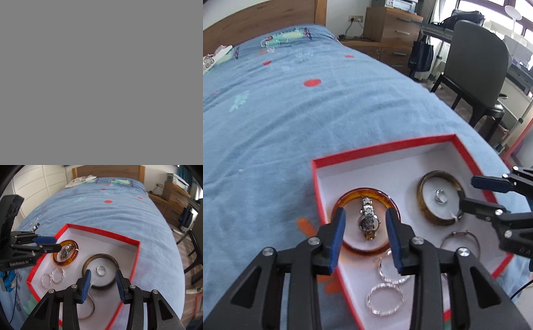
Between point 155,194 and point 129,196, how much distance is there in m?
1.20

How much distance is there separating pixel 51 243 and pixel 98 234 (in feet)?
0.37

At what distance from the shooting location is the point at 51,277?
0.15 metres

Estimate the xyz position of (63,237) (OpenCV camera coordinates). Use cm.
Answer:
(-11.3, -3.9, 20.0)

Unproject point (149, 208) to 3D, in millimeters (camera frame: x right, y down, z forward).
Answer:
(248, -231, 324)

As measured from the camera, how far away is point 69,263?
162 mm

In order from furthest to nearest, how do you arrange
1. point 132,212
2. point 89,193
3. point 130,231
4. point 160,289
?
point 89,193
point 132,212
point 130,231
point 160,289

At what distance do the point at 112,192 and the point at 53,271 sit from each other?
0.64 meters

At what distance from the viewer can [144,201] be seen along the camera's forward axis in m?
0.41

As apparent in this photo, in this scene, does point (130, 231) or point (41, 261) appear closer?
point (41, 261)

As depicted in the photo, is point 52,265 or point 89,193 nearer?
point 52,265

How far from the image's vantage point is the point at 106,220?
24.1cm

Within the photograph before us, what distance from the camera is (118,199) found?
37.6 cm

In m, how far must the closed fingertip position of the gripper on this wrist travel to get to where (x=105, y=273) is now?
0.02

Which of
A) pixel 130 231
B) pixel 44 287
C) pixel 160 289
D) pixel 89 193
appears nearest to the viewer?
pixel 160 289

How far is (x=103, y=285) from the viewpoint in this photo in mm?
133

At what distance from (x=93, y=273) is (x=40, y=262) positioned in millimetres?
139

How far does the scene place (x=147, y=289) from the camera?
11.8cm

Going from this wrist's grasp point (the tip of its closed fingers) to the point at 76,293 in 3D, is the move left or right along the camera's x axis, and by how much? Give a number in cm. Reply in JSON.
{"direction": "left", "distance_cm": 2.7}

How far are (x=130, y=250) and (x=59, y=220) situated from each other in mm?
292

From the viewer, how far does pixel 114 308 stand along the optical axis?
4.23 inches

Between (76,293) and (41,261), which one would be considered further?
(41,261)

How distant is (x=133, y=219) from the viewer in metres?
0.24

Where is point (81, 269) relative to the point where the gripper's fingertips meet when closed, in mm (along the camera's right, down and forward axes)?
(-46, 0, 28)

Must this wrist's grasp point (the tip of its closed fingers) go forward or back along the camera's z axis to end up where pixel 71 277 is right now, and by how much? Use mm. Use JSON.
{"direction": "forward", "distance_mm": 20}

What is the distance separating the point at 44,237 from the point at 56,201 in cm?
57.0

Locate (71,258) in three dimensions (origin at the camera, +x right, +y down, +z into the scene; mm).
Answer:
(-71, 16, 163)
